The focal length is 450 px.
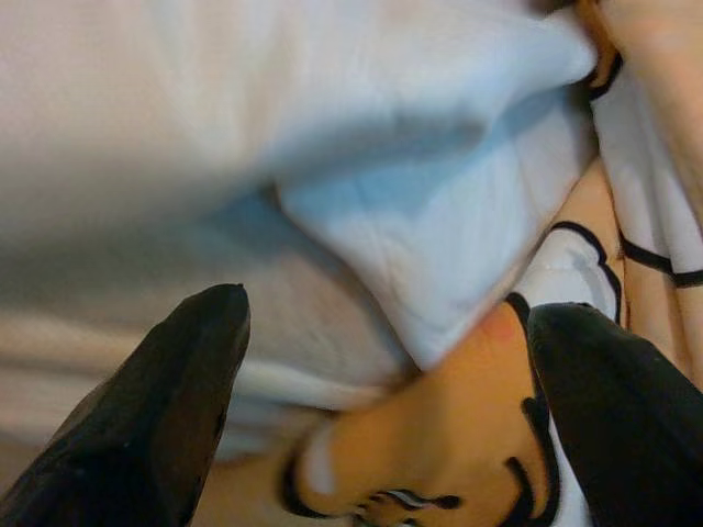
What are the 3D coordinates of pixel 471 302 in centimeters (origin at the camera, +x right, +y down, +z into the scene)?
(4.2, 1.5, 16.4)

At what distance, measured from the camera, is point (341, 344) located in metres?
0.162

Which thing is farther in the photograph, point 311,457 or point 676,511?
point 311,457

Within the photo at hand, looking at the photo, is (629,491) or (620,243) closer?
(629,491)

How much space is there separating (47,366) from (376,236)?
0.358ft

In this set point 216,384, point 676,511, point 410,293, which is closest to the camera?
point 676,511

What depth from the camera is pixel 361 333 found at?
16.1 cm

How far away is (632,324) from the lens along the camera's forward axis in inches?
7.13

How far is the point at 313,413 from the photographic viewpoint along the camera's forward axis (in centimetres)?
18.2

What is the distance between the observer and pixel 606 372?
73mm

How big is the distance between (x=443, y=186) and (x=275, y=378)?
0.094m

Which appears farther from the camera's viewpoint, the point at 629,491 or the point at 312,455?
the point at 312,455

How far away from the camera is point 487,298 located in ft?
0.551

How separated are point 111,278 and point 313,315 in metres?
0.063

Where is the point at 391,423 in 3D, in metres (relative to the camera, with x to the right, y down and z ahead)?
(0.013, 0.062, 0.172)

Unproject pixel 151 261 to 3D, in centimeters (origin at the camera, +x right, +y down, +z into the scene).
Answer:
(-5.8, 0.0, 12.5)

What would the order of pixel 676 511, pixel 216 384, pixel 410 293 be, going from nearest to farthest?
1. pixel 676 511
2. pixel 216 384
3. pixel 410 293

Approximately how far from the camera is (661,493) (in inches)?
2.42

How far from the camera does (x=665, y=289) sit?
6.91 inches

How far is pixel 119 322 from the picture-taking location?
0.136 meters

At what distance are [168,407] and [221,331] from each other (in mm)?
23

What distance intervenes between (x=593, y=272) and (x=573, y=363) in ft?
0.364

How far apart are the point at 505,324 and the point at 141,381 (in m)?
0.129
